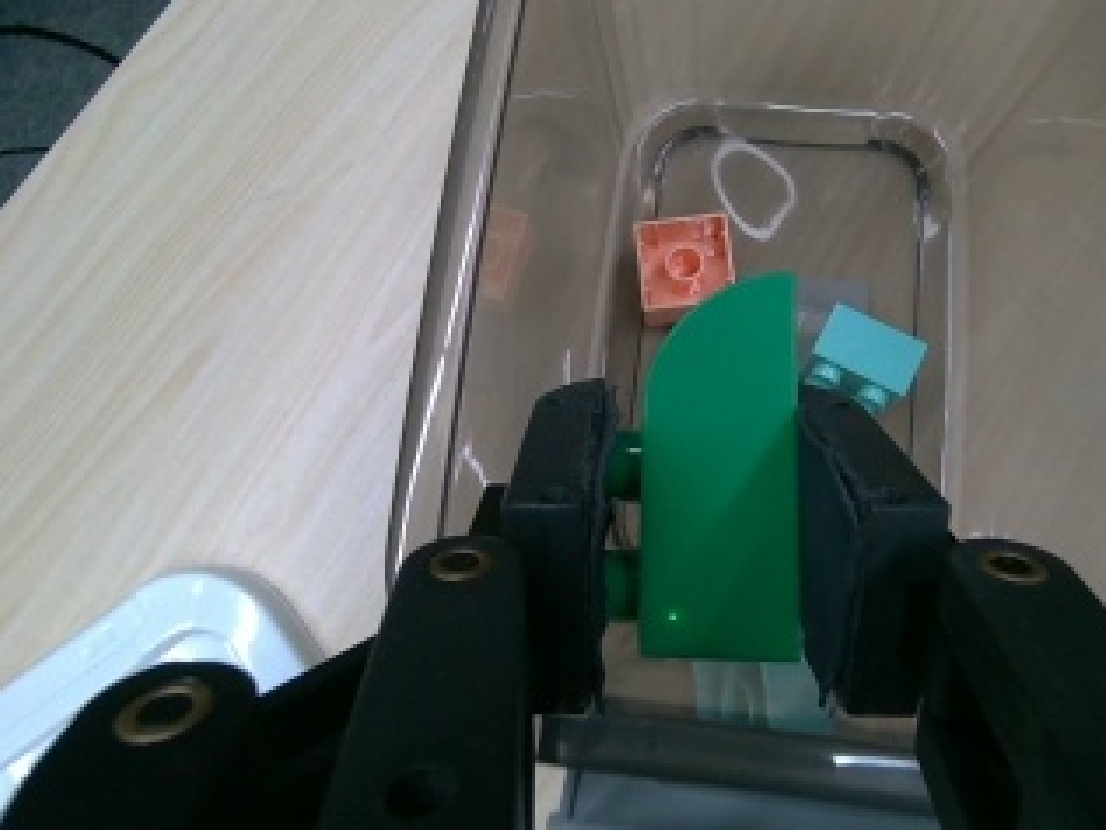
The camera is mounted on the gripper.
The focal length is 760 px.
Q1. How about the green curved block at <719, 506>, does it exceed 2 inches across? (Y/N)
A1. N

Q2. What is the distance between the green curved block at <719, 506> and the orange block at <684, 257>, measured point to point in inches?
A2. 7.1 inches

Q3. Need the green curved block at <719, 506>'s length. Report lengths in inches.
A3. 1.8 inches

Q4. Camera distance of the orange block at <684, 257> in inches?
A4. 10.3 inches

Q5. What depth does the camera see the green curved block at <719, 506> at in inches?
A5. 3.7 inches

